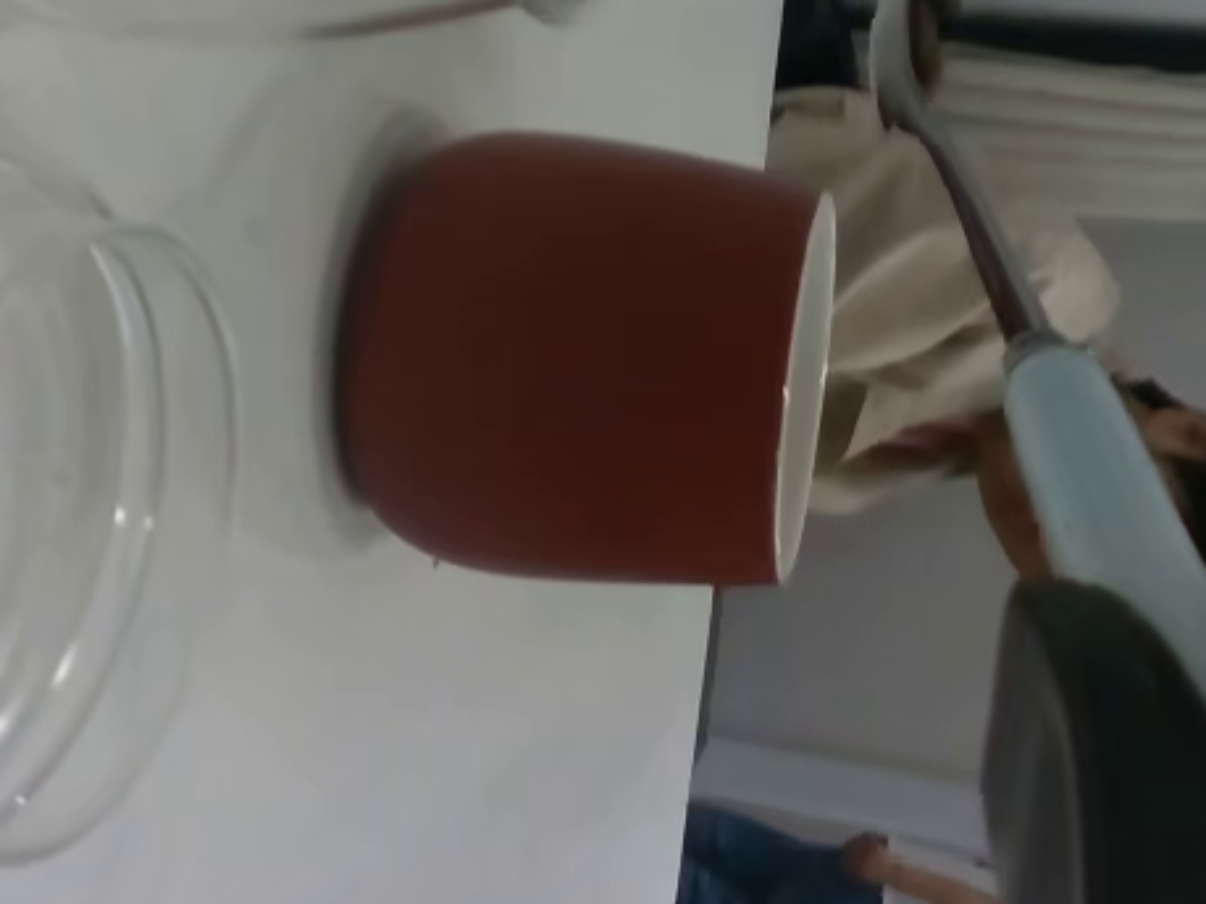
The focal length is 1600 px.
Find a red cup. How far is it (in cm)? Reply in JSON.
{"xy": [584, 363], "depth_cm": 28.9}
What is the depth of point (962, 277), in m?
1.078
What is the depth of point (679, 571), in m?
0.301
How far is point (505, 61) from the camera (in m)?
0.390
